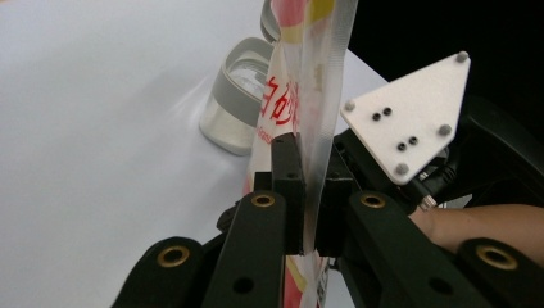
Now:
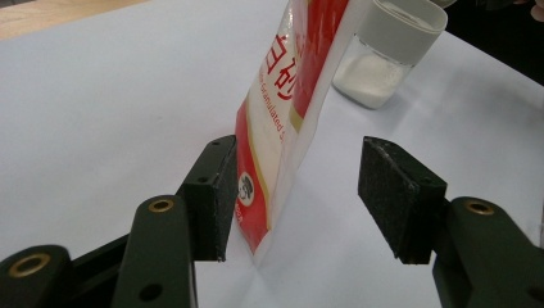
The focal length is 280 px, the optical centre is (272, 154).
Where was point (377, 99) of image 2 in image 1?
[244, 148]
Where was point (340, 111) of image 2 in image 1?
[207, 160]
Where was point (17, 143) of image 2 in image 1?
out of view
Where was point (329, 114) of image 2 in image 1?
[193, 167]
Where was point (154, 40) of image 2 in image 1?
out of view
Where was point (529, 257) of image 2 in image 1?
on the gripper
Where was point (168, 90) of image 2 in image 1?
out of view
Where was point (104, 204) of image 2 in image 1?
out of view
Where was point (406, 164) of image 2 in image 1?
on the gripper
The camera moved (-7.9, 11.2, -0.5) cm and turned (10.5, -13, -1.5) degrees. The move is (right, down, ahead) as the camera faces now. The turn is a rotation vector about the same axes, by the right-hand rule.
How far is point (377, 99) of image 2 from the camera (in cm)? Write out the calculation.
Same point in image 1: (244, 148)
Lens distortion: small
Corrected for the turn = (244, 148) rotated by (-10.5, 13, 1.5) degrees = (308, 200)
Parallax in y = 200 - 99 = 101 px
Pixels from centre = 200 - 154 = 46 px
Depth = (focal length * move down - pixels from centre * move ahead) / parallax = (280 * 11.2 - 46 * (-0.5)) / 101 = (3136 - (-23)) / 101 = 3159 / 101 = 31.3 cm
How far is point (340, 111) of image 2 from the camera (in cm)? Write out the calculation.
Same point in image 1: (207, 160)
Lens distortion: small
Corrected for the turn = (207, 160) rotated by (-10.5, 13, 1.5) degrees = (270, 211)
Parallax in y = 211 - 111 = 100 px
Pixels from centre = 211 - 154 = 57 px
Depth = (focal length * move down - pixels from centre * move ahead) / parallax = (280 * 11.2 - 57 * (-0.5)) / 100 = (3136 - (-28.5)) / 100 = 3164.5 / 100 = 31.6 cm
